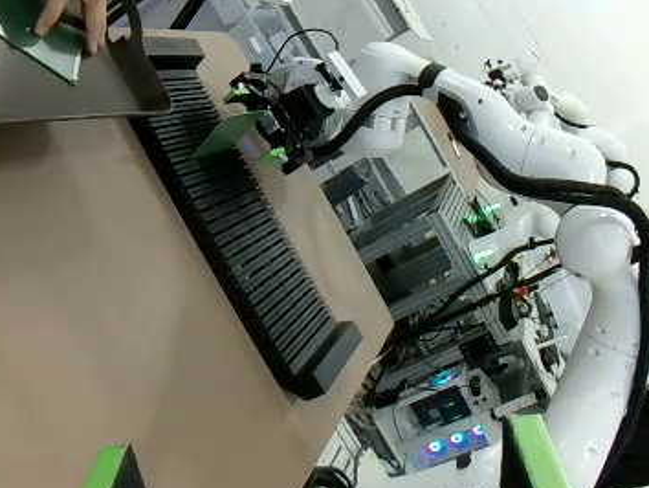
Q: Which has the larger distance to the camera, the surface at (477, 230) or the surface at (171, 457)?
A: the surface at (477, 230)
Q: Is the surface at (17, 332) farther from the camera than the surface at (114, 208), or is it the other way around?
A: the surface at (114, 208)
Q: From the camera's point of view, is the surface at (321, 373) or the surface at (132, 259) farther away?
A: the surface at (321, 373)
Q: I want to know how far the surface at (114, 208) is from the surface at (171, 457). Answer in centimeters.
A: 25.6 centimetres
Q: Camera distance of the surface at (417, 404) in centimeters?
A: 269.5 centimetres
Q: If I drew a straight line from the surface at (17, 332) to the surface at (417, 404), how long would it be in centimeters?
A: 238.0 centimetres
